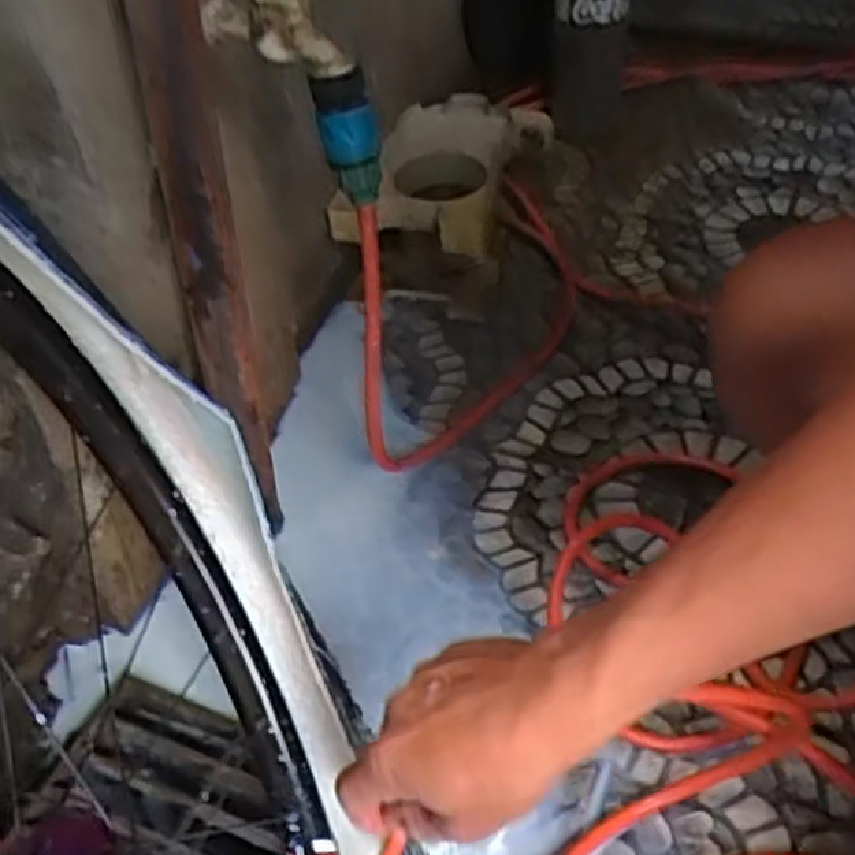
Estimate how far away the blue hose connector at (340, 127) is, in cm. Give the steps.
Edges: (336, 74), (365, 206)
Actual size ≈ 8.1 cm
Size in pixels = √((365 − 336)² + (206 − 74)²) = 135 px
Focal length ≈ 1030 px
Depth = focal length × actual size ÷ size in pixels = 1030 × 8.1 ÷ 135 = 61.8 cm
